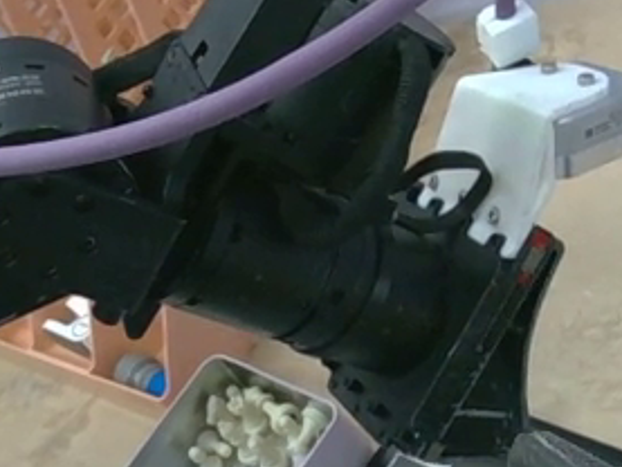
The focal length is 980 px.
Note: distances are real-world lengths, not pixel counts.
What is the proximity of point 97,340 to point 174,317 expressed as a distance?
0.286 ft

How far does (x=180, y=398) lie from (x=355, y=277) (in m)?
0.286

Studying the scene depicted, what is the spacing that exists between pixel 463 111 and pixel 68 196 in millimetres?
156

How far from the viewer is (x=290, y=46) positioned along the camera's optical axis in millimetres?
288

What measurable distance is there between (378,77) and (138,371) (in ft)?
1.321

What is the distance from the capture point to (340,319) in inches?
12.89

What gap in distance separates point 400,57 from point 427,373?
11.9 cm

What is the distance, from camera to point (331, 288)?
31.8 centimetres

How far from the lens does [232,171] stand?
0.286 m

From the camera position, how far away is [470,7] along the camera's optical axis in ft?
2.597

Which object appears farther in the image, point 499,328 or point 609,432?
point 609,432

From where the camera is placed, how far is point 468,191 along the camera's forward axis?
0.350 meters

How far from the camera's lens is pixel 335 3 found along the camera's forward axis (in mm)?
288

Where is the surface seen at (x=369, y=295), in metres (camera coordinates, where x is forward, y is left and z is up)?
(0.327, -0.019, -0.021)

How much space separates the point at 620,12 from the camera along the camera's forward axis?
69.5 cm

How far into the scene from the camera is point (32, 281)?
280mm

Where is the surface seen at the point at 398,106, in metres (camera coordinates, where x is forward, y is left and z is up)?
(0.295, -0.025, 0.036)

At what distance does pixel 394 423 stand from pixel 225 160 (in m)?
0.134

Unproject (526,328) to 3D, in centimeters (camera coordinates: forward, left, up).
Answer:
(37.7, -8.1, -3.7)
